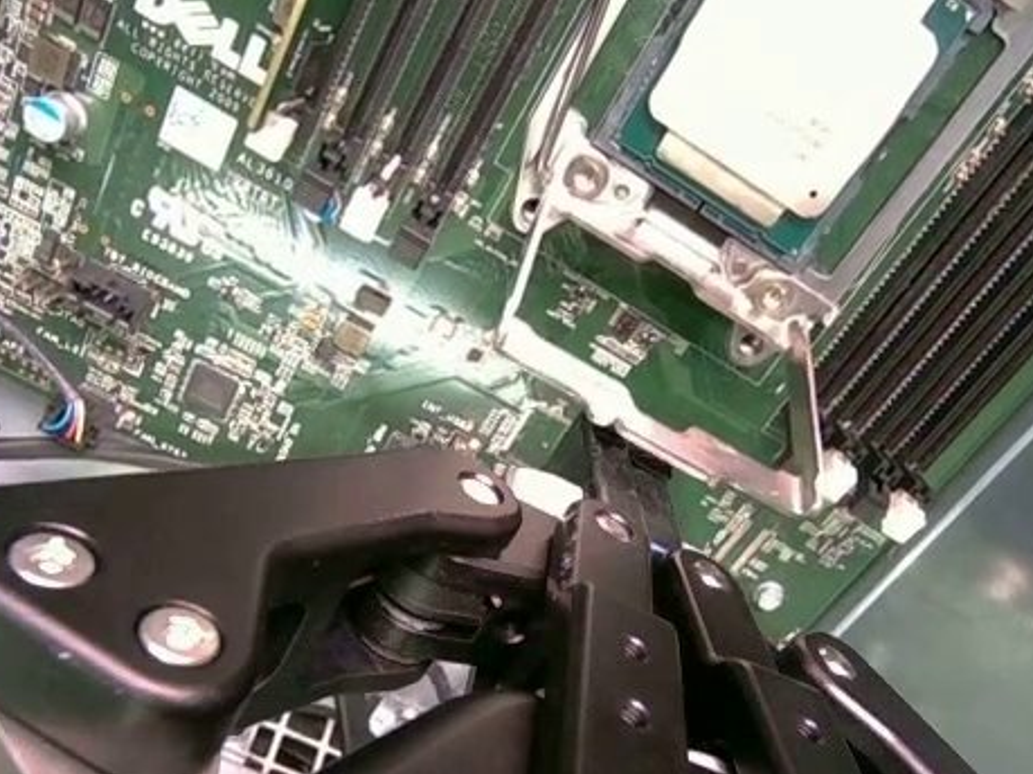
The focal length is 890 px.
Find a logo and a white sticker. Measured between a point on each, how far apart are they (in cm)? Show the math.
Logo: at (187, 16), depth ≈ 16.8 cm
White sticker: at (196, 129), depth ≈ 17.8 cm
Gap across the image ≈ 1.7 cm
Depth gap = 17.8 - 16.8 = 1.0 cm
Distance = √(gap across the image² + depth gap²) = √(1.7² + 1.0²) = 2.0 cm
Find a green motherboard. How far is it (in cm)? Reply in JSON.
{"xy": [136, 163], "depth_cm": 18.2}
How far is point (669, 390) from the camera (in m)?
0.20
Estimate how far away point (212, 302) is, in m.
0.20
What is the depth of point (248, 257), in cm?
19.1
